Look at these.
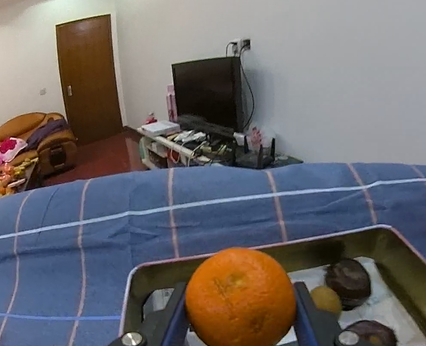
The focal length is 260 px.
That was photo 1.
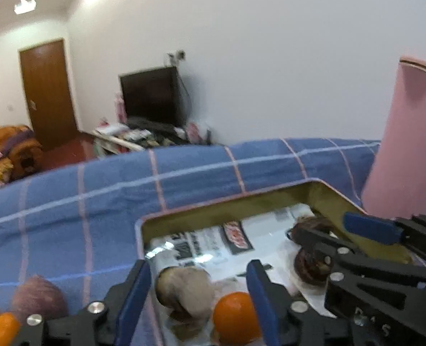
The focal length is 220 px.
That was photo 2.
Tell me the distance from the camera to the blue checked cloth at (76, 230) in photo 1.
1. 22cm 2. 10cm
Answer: 1
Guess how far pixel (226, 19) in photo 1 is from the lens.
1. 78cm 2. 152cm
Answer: 2
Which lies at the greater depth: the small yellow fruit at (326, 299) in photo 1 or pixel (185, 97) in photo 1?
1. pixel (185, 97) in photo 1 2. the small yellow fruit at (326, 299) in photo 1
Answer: 1
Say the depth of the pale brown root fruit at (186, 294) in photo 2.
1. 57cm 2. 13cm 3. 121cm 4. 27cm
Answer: 2
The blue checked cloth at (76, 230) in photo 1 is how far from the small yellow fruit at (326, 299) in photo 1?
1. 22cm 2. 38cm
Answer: 1
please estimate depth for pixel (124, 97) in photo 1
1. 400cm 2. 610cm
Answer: 1
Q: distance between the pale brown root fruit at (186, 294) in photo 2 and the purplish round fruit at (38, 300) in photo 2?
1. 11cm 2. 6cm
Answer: 1
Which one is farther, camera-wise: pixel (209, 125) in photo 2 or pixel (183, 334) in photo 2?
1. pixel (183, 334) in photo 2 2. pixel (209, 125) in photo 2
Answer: 2
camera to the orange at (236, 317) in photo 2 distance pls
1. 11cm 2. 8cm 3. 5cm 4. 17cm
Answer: 1
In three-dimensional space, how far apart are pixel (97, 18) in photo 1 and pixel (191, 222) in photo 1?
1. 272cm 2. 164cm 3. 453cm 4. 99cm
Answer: 3
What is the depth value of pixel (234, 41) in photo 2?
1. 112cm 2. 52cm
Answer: 1
